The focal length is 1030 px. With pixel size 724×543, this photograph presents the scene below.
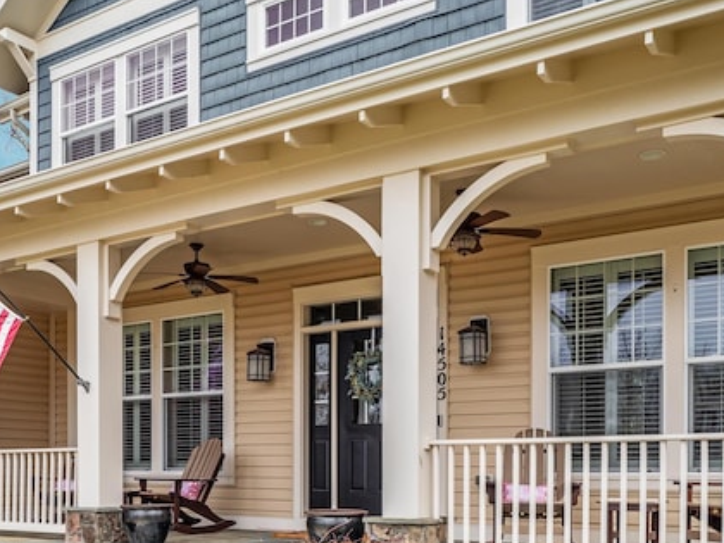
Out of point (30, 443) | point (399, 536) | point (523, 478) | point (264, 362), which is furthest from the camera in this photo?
point (30, 443)

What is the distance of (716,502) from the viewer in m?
6.90

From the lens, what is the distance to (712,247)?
746 centimetres

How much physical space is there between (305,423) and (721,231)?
4282mm

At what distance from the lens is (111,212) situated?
8.51 metres

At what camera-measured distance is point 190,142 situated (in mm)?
7456

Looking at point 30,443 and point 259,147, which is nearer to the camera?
point 259,147

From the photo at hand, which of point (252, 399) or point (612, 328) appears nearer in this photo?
point (612, 328)

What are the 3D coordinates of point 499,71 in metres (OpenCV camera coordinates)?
(0.80, -1.16, 6.04)

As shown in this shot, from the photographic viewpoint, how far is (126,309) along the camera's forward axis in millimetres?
11358

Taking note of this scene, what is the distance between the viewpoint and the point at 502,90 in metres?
6.38

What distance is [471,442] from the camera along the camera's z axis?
20.8 ft

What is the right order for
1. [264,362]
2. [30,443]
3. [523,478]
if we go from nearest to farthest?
[523,478] < [264,362] < [30,443]

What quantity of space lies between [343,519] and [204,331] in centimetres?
421

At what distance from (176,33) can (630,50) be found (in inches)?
202

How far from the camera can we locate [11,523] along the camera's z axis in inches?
365

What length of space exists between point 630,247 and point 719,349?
0.99 m

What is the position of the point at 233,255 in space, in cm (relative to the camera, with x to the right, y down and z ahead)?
(-124, -15, 989)

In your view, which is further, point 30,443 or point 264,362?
point 30,443

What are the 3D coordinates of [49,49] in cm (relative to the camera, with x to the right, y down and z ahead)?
(-331, -235, 1083)

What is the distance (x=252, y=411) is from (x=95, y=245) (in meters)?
2.49

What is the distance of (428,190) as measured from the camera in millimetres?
6766

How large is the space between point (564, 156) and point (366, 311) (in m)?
3.61
